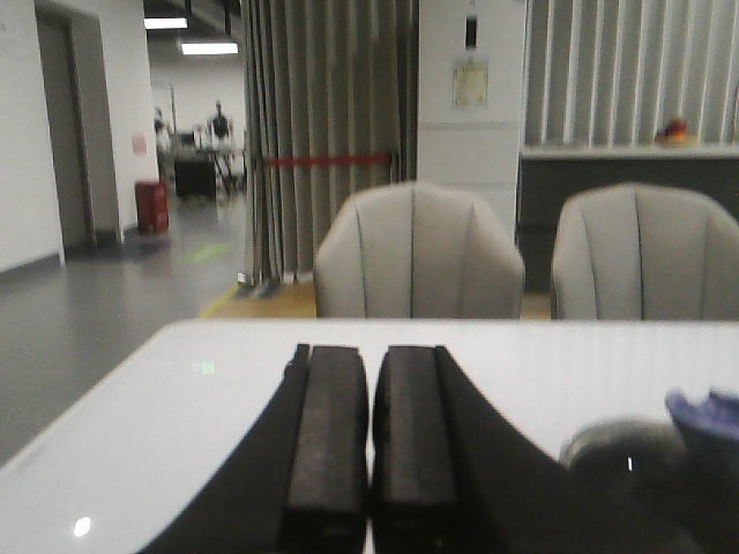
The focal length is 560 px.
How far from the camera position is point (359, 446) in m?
0.086

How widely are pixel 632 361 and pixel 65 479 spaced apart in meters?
0.655

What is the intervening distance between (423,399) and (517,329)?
796mm

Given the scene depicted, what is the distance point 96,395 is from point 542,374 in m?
0.518

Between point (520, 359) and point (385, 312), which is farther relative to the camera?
point (385, 312)

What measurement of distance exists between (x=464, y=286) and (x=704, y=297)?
52.3cm

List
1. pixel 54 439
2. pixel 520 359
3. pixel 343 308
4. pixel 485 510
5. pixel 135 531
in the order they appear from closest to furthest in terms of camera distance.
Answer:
pixel 485 510 → pixel 135 531 → pixel 54 439 → pixel 520 359 → pixel 343 308

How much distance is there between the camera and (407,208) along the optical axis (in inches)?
54.28

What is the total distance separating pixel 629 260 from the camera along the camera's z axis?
1.315m

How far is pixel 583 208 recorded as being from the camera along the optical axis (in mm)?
1314

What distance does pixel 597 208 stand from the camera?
1.315 meters

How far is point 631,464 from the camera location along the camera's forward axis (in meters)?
0.413

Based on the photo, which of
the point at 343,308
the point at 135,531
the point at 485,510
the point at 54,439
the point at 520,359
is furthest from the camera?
the point at 343,308

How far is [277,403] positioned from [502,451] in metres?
0.036

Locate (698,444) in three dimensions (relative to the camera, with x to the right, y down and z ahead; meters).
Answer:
(0.179, 0.106, 0.312)

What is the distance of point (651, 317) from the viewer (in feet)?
4.286

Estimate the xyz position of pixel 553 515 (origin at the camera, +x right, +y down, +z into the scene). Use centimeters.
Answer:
(2.2, 3.2, 6.9)

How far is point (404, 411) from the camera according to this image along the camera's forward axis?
96 mm

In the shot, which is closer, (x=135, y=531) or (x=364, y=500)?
(x=364, y=500)

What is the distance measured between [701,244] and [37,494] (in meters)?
1.312

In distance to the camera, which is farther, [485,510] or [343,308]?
[343,308]

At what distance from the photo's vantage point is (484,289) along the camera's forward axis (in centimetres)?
128.2

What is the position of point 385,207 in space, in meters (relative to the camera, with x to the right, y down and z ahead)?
(0.035, -0.106, 1.363)
